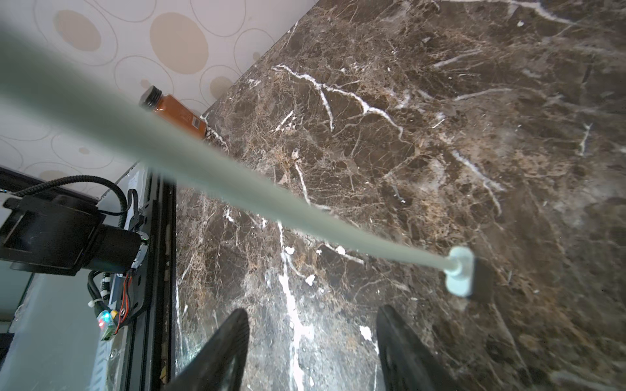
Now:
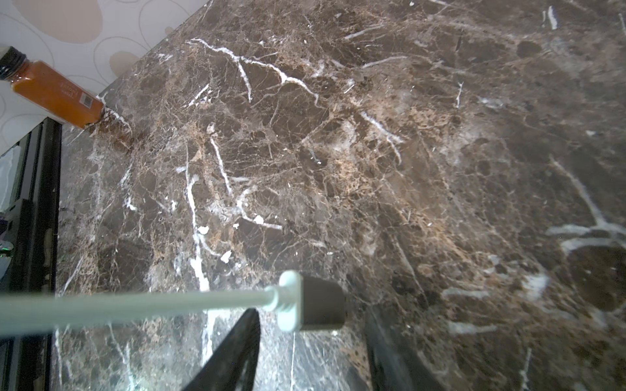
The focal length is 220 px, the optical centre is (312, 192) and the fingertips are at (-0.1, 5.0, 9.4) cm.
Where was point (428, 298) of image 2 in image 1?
[532, 375]
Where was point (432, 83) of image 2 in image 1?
[545, 123]
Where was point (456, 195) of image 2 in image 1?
[576, 263]
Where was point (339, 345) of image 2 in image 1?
out of view
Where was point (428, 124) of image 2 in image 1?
[539, 173]
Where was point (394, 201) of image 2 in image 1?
[491, 257]
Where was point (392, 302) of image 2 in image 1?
[485, 367]
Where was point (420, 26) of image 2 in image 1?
[531, 52]
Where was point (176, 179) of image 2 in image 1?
[265, 199]
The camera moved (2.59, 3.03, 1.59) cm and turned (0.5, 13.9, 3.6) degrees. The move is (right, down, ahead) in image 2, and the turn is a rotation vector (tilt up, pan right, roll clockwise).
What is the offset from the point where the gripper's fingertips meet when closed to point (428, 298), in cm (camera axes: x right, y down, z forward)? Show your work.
Match in image 1: (532, 375)
Lens distortion: small, but non-square pixels can throw off triangulation
Estimated depth ≈ 13.1 cm
Right of the camera ≈ 6.9 cm
Down from the camera ≈ 5.9 cm
From the fingertips = (right, down, depth) − fingertips = (6.9, 5.9, 13.1) − (-0.1, 5.0, 9.4) = (7.0, 0.9, 3.7) cm
Would the fingertips close on that exact spot? no
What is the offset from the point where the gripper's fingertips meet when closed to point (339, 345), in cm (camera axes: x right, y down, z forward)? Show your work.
Match in image 1: out of view, so can't triangulate
Estimated depth ≈ 13.6 cm
Right of the camera ≈ 1.7 cm
Down from the camera ≈ 8.9 cm
From the fingertips = (right, down, depth) − fingertips = (1.7, 8.9, 13.6) − (-0.1, 5.0, 9.4) = (1.8, 3.9, 4.2) cm
Would the fingertips close on that exact spot? no
